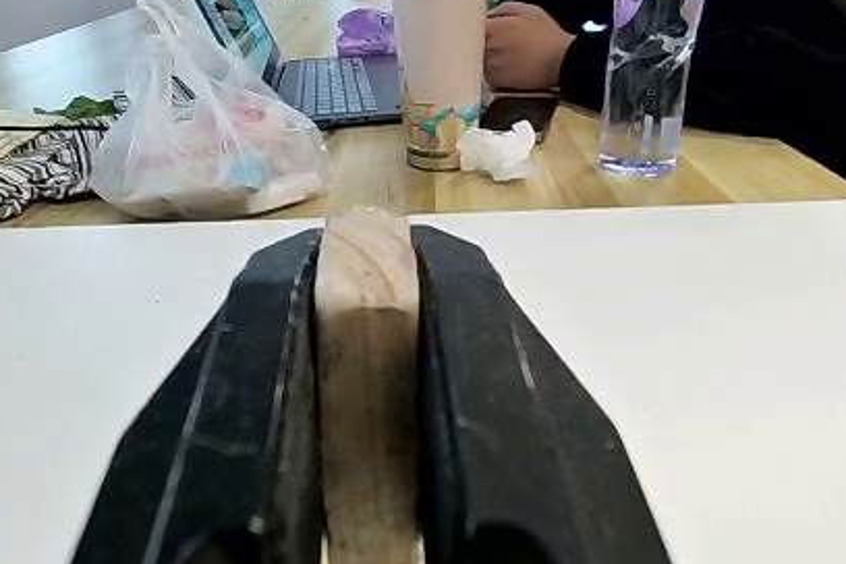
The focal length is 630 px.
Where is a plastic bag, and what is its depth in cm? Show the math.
Location: (208, 142)
Edge pixels: (129, 101), (326, 159)
Size in the image = sqrt((326 - 129)^2 + (159 - 101)^2) = 205 px
Real size: about 17.0 cm
Distance = focal length * real size / size in the image = 630 * 17.0 / 205 = 52.2 cm
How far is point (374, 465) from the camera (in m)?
0.08
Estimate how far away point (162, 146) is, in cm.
49.1
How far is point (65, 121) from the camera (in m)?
0.64
